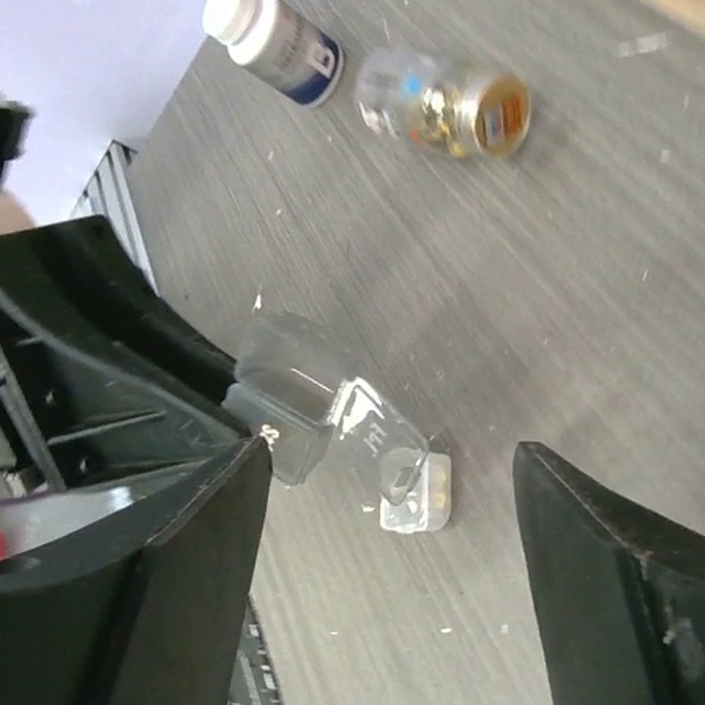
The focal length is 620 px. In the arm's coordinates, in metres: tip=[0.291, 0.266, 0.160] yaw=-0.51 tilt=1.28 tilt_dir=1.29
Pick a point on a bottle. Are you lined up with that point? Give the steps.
Bottle: pixel (458, 108)
Where the gripper would land if lowered vertically: (604, 510)
Gap right in the picture: about -0.033 m
Gap up in the picture: about 0.191 m
Picture right, in the arm's axes = (cos(yaw), sin(yaw)) = (cos(-0.51), sin(-0.51)) = (0.873, -0.488)
Picture up, in the arm's axes = (-sin(yaw), cos(yaw)) = (0.488, 0.873)
Move = gap right * picture right + gap up * picture up = -0.033 * (0.873, -0.488) + 0.191 * (0.488, 0.873) = (0.064, 0.183) m
Goal = tip + move = (0.291, 0.266) + (0.064, 0.183) = (0.355, 0.449) m
Length of the move = sqrt(0.064^2 + 0.183^2) = 0.194 m
Lined up (within 0.02 m)? 0.194 >= 0.02, so no
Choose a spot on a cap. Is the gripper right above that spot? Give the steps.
Cap: pixel (229, 24)
Where the gripper would land if lowered vertically: (604, 510)
Gap right in the picture: about -0.173 m
Gap up in the picture: about 0.308 m
Picture right, in the arm's axes = (cos(yaw), sin(yaw)) = (cos(-0.51), sin(-0.51)) = (0.873, -0.488)
Picture up, in the arm's axes = (-sin(yaw), cos(yaw)) = (0.488, 0.873)
Move = gap right * picture right + gap up * picture up = -0.173 * (0.873, -0.488) + 0.308 * (0.488, 0.873) = (-0.001, 0.353) m
Goal = tip + move = (0.291, 0.266) + (-0.001, 0.353) = (0.290, 0.619) m
Length of the move = sqrt((-0.001)^2 + 0.353^2) = 0.353 m
Lined up (within 0.02 m)? 0.353 >= 0.02, so no
